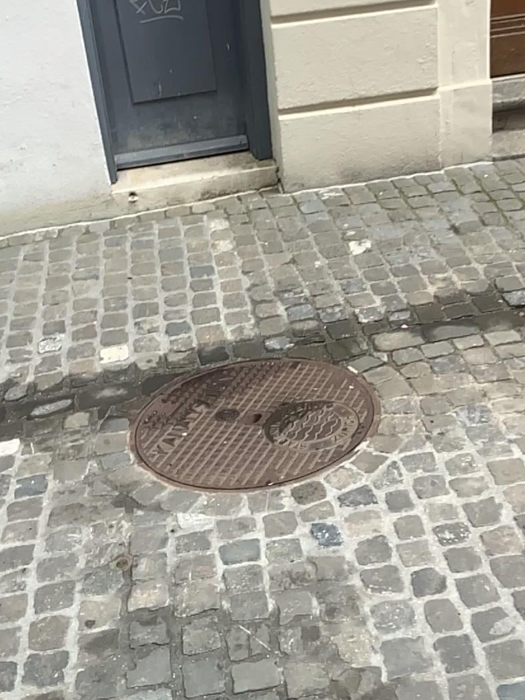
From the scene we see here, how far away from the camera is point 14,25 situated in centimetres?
396

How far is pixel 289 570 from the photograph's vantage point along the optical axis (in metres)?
2.44

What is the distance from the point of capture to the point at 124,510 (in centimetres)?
274

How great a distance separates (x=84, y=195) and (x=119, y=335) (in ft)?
3.38

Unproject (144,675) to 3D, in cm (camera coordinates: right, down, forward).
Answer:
(-23, 65, 220)

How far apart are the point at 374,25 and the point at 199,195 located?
3.27ft

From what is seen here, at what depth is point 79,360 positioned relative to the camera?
137 inches

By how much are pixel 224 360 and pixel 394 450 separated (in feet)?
2.51

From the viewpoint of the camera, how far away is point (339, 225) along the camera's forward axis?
4100mm

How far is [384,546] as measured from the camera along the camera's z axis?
8.12 ft

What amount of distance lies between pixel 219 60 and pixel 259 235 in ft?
2.80

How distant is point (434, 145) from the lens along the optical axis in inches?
176

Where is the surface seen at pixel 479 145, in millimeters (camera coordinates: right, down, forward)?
(940, -884, 4534)

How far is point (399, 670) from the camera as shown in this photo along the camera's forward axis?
213 centimetres

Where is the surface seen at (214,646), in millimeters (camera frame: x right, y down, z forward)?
(-98, 606, 2255)

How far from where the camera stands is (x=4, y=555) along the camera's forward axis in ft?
8.58
